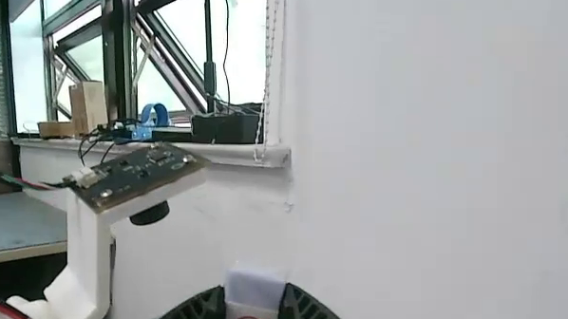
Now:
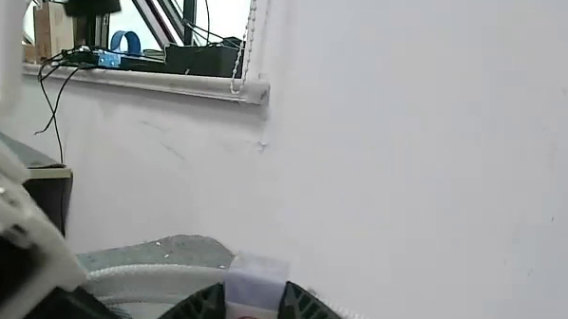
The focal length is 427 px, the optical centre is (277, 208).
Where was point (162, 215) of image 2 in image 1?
[202, 275]
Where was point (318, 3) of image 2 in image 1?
[326, 74]
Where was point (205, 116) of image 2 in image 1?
[233, 181]
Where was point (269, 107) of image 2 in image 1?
[291, 170]
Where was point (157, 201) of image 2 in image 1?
[195, 262]
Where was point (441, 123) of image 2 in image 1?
[454, 177]
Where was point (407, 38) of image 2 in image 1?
[412, 101]
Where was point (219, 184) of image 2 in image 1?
[252, 243]
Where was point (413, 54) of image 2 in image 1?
[419, 115]
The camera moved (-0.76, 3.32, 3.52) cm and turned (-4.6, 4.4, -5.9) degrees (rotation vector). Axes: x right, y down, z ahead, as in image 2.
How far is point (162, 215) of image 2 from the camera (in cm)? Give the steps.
Match in image 1: (202, 275)
Lens distortion: small
Corrected for the turn = (202, 275) rotated by (4.6, -4.4, 5.9) degrees = (164, 231)
Disparity in y = 231 − 215 = 16 px
Pixels from centre = 231 − 208 = 23 px
Depth = (focal length × move down − pixels from centre × move ahead) / disparity = (427 × 3.32 − 23 × 3.52) / 16 = (1417.64 − 80.96) / 16 = 1336.68 / 16 = 83.5 cm
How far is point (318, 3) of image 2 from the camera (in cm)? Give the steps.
Match in image 1: (326, 74)
Lens distortion: small
Corrected for the turn = (326, 74) rotated by (4.6, -4.4, 5.9) degrees = (310, 41)
Disparity in y = 41 − 3 = 38 px
Pixels from centre = 41 − 208 = -167 px
Depth = (focal length × move down − pixels from centre × move ahead) / disparity = (427 × 3.32 − (-167) × 3.52) / 38 = (1417.64 − (-587.84)) / 38 = 2005.48 / 38 = 52.8 cm
